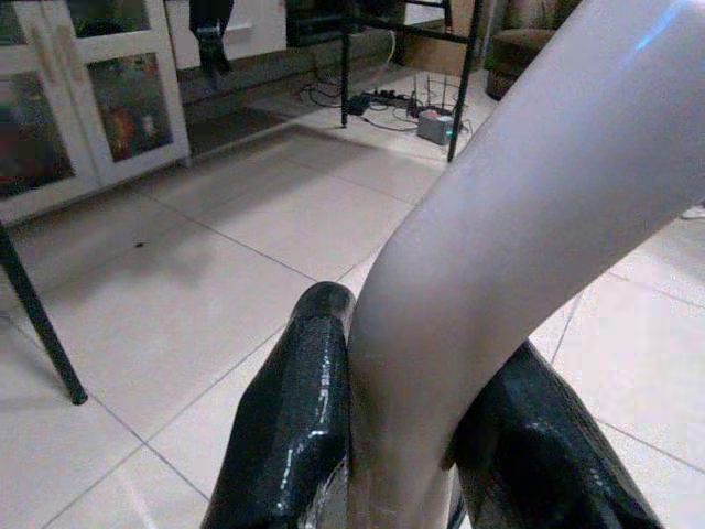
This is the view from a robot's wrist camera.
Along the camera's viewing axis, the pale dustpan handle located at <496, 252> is 0.055 m out.
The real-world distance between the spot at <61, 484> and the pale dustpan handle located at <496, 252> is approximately 0.857 m.
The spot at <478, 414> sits 0.063 m from the camera.
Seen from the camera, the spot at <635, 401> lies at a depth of 0.832 m.
